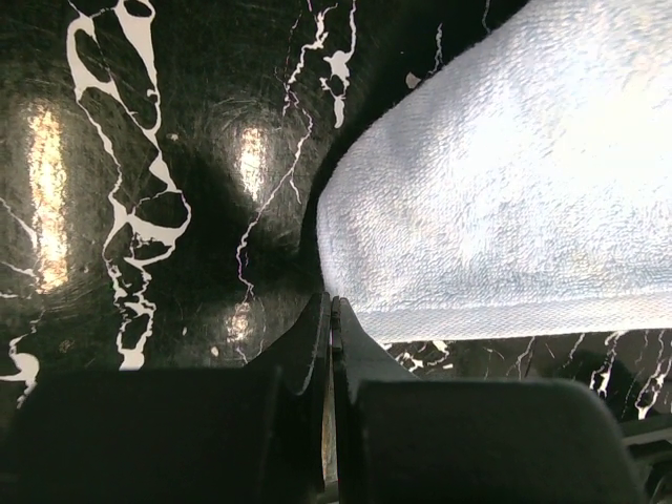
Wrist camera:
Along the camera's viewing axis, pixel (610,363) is twenty-seven centimetres out.
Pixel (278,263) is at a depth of sixteen centimetres.
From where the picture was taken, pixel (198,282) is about fifteen centimetres away.
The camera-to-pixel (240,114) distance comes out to fourteen centimetres.
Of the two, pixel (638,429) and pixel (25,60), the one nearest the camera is pixel (25,60).
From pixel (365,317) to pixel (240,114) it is nine centimetres.
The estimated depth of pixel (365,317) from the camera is fifteen centimetres.
